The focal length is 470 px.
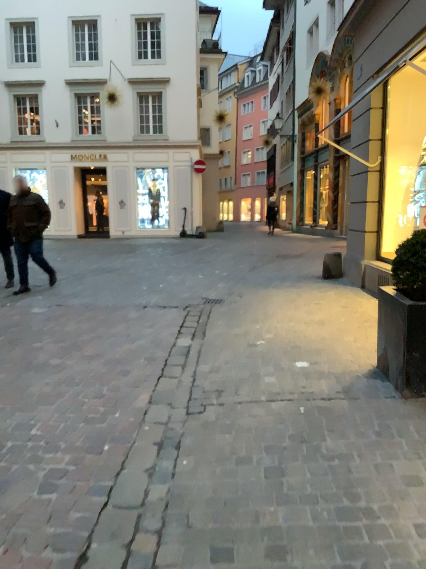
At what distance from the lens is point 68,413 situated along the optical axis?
283 centimetres

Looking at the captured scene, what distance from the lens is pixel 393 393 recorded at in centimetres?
295

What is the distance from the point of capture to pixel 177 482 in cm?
216

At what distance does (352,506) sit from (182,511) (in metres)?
0.70

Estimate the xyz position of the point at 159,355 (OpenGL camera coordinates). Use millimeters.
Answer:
(-429, -634, -3893)

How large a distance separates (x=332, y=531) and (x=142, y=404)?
1493 mm

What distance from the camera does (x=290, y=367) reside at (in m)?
3.55

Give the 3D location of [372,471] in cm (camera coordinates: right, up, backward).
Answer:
(74, -88, -217)

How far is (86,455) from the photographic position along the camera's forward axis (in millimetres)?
2367

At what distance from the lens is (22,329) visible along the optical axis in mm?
4668

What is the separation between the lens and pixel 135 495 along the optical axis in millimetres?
2068

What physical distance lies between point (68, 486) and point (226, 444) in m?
0.80

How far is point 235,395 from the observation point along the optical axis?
3.07 metres

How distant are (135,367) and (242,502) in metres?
1.81

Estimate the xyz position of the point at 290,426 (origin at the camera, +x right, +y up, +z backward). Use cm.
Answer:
(43, -82, -262)

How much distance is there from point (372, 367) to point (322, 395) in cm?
65

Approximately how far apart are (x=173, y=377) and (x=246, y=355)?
2.31 feet

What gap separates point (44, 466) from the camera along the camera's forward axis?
2260 millimetres
